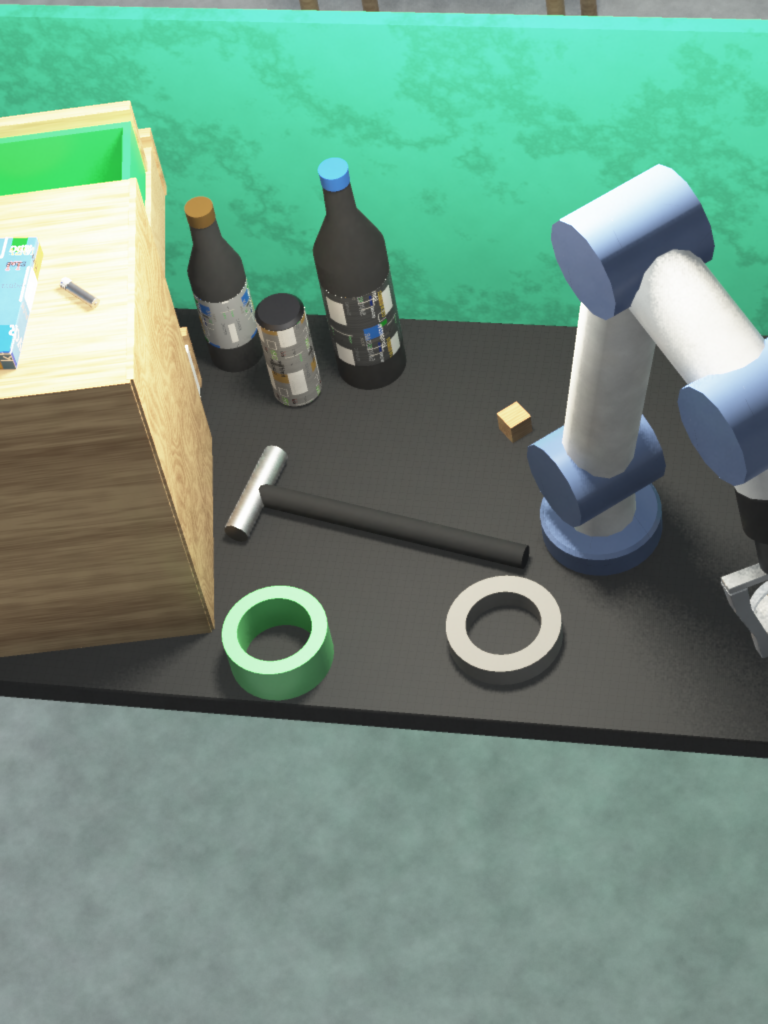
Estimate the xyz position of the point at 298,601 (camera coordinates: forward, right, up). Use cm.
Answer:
(243.6, -8.5, -8.9)

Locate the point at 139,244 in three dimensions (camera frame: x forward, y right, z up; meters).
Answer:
(2.299, -0.231, 0.252)

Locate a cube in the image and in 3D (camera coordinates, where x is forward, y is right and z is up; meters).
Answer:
(514, 422), at (2.568, 0.138, 0.094)

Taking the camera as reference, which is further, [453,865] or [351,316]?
[453,865]

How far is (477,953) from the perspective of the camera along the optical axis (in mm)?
3172

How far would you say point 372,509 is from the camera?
2525 mm

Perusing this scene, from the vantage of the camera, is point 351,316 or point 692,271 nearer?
point 692,271

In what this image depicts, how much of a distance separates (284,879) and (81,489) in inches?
44.17

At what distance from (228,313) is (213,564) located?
280mm

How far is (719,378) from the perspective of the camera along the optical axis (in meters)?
1.988

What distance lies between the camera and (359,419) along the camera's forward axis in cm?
263.1

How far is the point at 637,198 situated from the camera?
2.017 meters

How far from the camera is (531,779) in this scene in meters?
3.319

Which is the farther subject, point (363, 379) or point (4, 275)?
point (363, 379)

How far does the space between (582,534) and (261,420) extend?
403mm

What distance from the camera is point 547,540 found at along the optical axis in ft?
8.118

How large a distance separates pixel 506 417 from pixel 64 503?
51.7 cm

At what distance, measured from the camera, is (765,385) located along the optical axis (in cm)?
197.6
